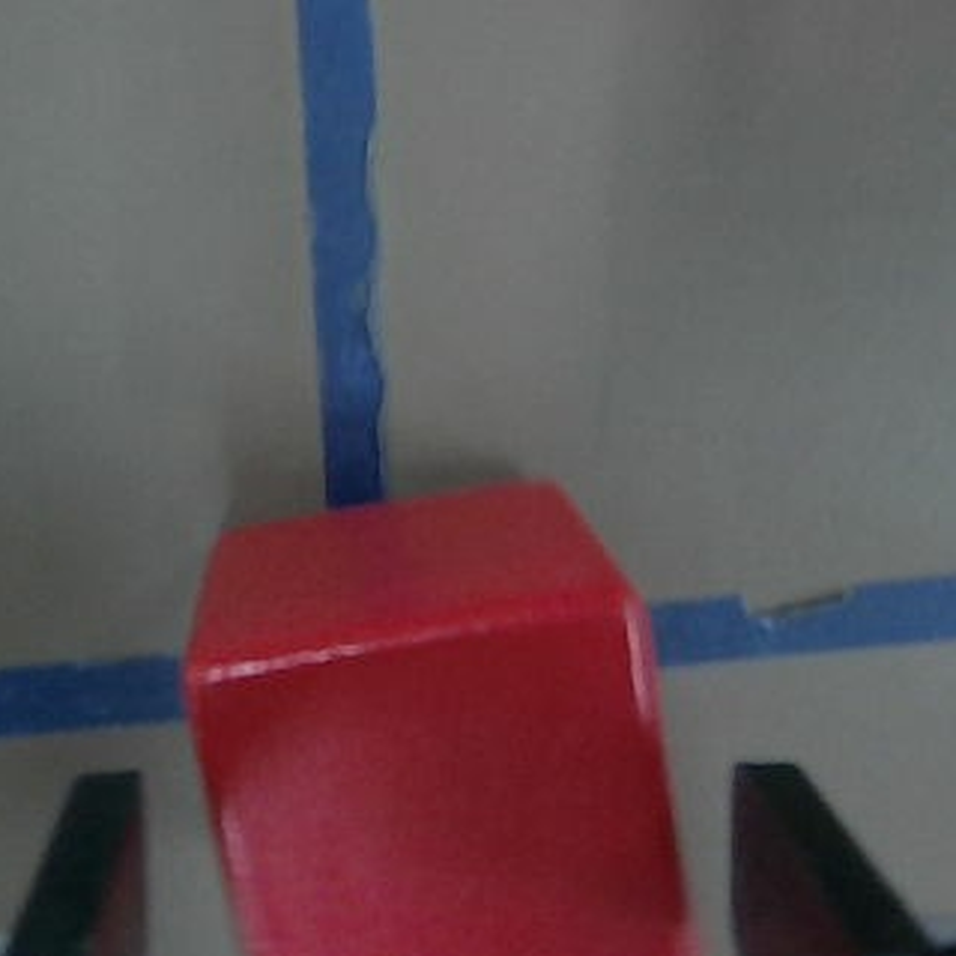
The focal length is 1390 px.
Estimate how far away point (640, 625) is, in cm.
14.8
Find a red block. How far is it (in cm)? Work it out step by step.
Location: (419, 676)
Edges: (213, 803), (658, 735)
Size in pixels = √((658 - 213)² + (803 - 735)²) = 450 px
Actual size ≈ 4.8 cm
Depth = focal length · actual size / size in pixels = 1390 · 4.8 / 450 = 14.8 cm
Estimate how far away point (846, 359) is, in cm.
19.7
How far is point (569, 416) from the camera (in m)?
0.195
